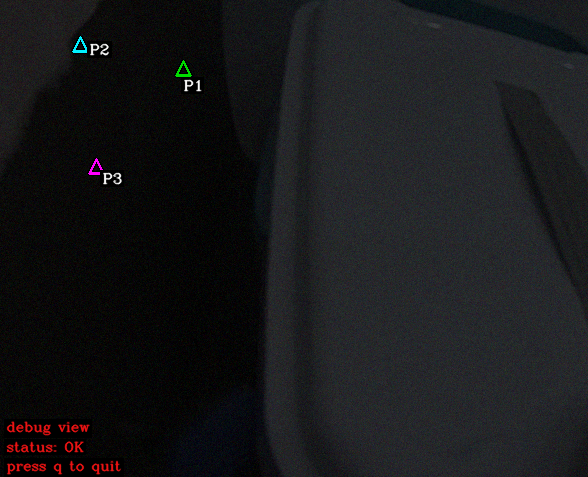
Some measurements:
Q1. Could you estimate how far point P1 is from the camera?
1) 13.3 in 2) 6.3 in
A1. 1

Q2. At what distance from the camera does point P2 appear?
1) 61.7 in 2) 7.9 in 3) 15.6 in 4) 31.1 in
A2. 2

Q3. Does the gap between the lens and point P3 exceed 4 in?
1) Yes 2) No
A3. 1

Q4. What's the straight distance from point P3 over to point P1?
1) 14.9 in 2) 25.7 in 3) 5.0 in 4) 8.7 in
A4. 3

